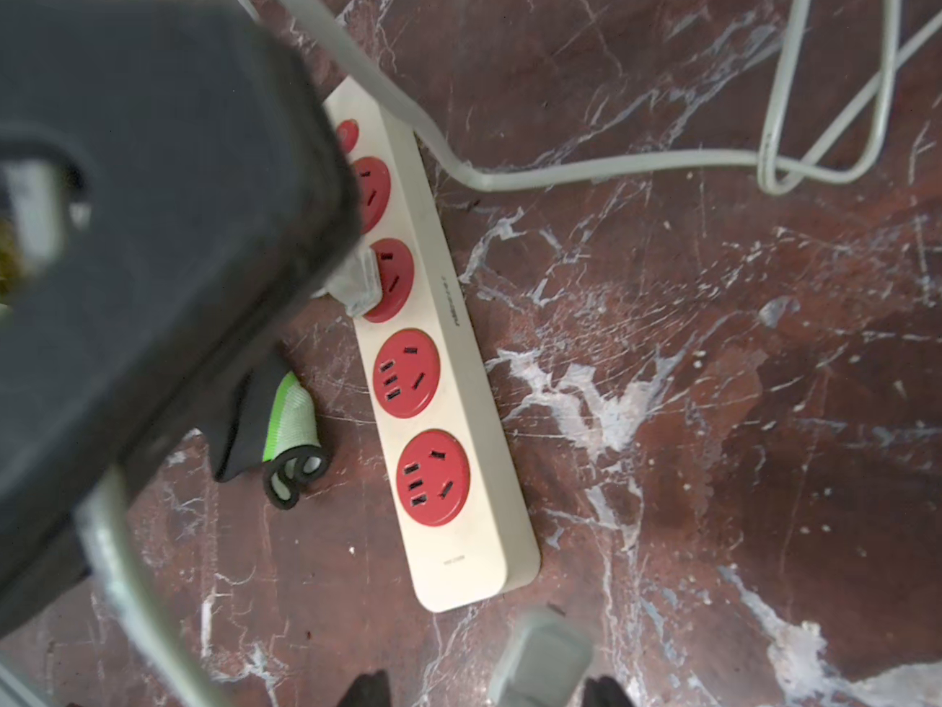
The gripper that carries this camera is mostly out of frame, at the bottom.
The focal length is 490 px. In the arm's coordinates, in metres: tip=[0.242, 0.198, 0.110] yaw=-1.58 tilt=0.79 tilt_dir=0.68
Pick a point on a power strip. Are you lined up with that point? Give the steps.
Power strip: at (456, 493)
Spot straight below the gripper: (633, 591)
Error right in the picture ≈ -0.059 m
Error up in the picture ≈ 0.033 m
Picture right, in the arm's axes = (cos(yaw), sin(yaw)) = (cos(-1.58), sin(-1.58)) = (-0.009, -1.000)
Picture up, in the arm's axes = (-sin(yaw), cos(yaw)) = (1.000, -0.009)
Move = error right × picture right + error up × picture up = -0.059 × (-0.009, -1.000) + 0.033 × (1.000, -0.009) = (0.034, 0.059) m
Target = tip + move = (0.242, 0.198) + (0.034, 0.059) = (0.276, 0.257) m
Length of the move = √(0.034² + 0.059²) = 0.068 m
Lined up (within 0.02 m)? 0.068 ≥ 0.02, so no
